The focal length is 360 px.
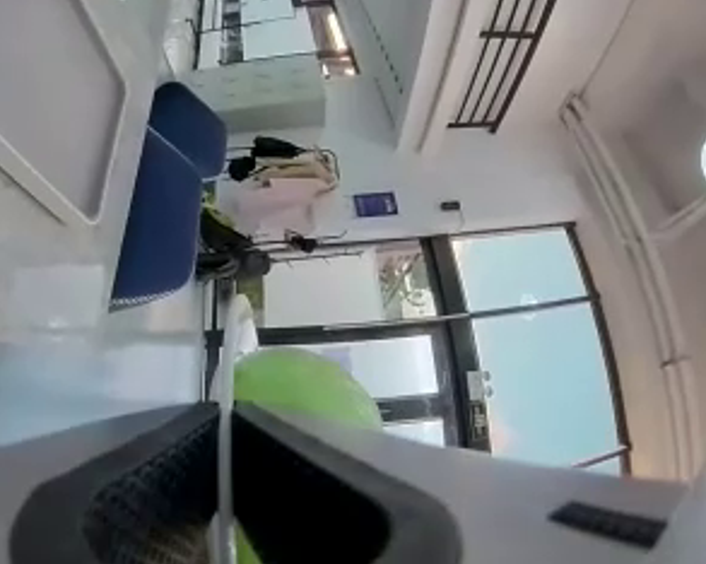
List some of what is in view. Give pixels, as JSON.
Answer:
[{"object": "vegetable", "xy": [304, 386]}, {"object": "dish", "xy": [227, 488]}]

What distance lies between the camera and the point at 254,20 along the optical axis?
4434 millimetres

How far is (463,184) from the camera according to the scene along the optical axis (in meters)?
4.313

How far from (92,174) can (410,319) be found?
3694 mm

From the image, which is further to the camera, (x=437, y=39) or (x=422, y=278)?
(x=422, y=278)

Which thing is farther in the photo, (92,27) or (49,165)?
(92,27)

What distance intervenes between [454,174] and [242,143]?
8.338 feet

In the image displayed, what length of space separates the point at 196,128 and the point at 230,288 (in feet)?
9.618

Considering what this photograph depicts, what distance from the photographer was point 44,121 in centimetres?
26.3

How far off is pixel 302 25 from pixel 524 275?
4.401m

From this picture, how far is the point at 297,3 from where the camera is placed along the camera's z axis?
4.628m

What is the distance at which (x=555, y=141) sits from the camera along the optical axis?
186.27 inches

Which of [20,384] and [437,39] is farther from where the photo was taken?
[437,39]

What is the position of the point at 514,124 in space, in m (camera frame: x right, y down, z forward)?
(2.199, -1.949, 4.638)

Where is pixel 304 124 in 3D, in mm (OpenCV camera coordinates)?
(-512, -1928, 4222)

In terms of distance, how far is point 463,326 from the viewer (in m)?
3.984

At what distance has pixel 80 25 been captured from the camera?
0.302 meters

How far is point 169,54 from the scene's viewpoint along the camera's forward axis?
3.254 metres
